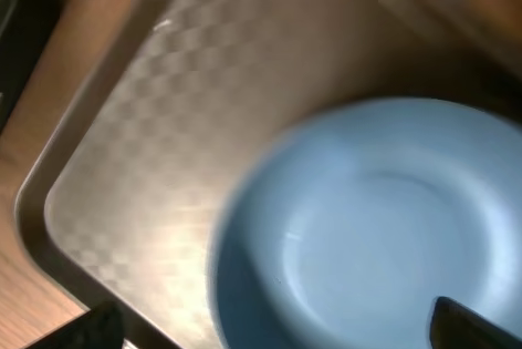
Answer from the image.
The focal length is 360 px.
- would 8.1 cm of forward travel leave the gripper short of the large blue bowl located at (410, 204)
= yes
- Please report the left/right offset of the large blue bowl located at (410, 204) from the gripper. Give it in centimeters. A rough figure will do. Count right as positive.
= 9
